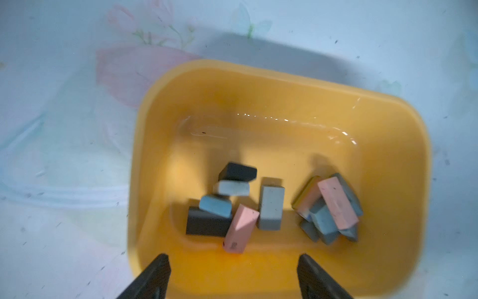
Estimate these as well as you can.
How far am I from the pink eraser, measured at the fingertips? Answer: about 7.1 centimetres
